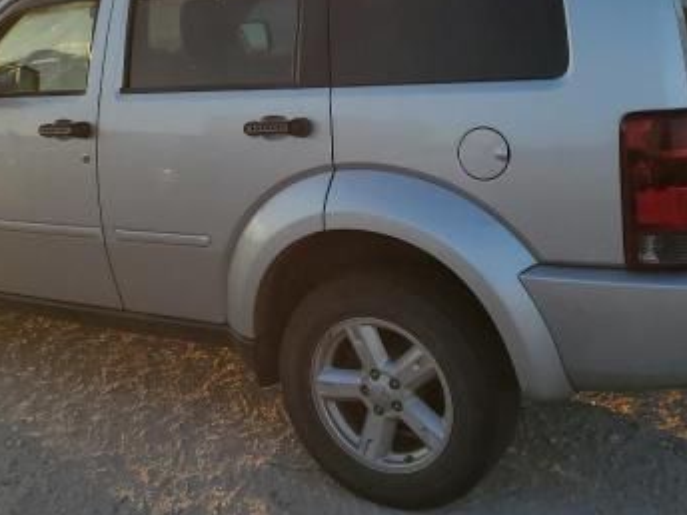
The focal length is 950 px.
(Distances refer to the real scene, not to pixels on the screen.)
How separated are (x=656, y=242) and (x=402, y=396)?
0.96 metres

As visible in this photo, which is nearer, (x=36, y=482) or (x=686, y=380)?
(x=686, y=380)

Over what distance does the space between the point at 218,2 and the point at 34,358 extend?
217 cm

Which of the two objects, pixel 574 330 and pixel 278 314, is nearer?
pixel 574 330

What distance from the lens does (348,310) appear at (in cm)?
316

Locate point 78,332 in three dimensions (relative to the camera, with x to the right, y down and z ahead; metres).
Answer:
(-1.37, 0.39, 4.93)

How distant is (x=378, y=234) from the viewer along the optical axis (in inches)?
121

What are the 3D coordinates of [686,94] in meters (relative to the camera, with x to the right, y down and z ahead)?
(0.95, -0.45, 2.66)

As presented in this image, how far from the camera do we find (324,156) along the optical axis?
312 cm

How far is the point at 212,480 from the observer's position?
3.51 metres

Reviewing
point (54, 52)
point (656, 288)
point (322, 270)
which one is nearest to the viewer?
point (656, 288)

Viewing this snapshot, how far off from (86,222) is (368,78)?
1366mm

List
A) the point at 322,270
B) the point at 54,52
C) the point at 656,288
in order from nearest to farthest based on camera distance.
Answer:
the point at 656,288 < the point at 322,270 < the point at 54,52

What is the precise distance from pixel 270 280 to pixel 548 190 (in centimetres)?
104

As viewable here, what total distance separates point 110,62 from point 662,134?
6.76 feet

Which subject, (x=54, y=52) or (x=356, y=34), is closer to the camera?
(x=356, y=34)

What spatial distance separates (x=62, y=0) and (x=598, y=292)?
8.03ft

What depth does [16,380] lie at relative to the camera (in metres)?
4.42

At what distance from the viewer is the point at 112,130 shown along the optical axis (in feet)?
11.7

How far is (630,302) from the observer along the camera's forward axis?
2739 millimetres

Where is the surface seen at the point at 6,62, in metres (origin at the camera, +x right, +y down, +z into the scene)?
(-1.46, -0.84, 4.04)

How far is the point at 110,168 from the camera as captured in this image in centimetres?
360

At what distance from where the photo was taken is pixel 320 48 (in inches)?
124
